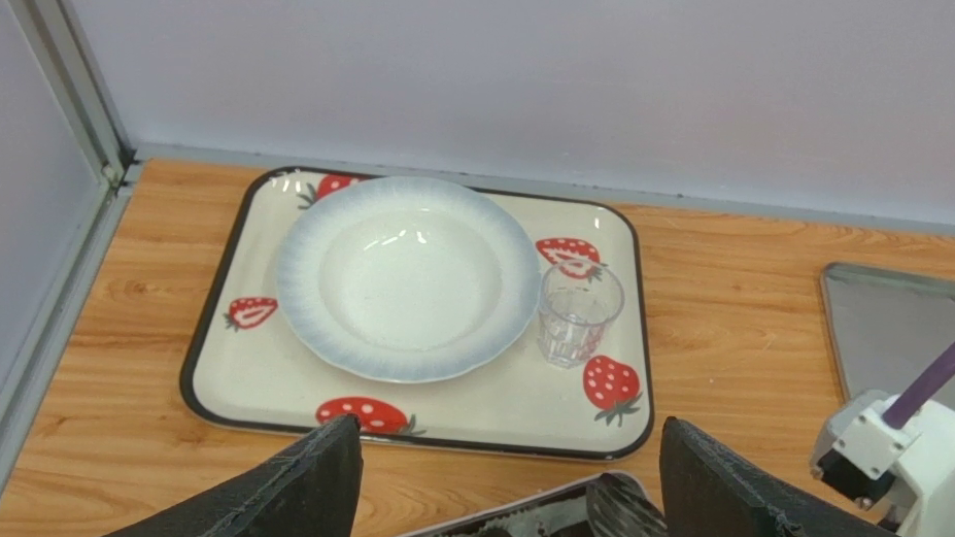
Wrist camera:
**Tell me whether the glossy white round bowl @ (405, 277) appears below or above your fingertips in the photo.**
Above

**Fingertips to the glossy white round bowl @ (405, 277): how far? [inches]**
Approximately 16.9 in

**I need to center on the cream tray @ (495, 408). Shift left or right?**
Left

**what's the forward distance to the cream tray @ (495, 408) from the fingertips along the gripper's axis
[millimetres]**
Approximately 219 mm

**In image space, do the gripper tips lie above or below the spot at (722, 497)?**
Above

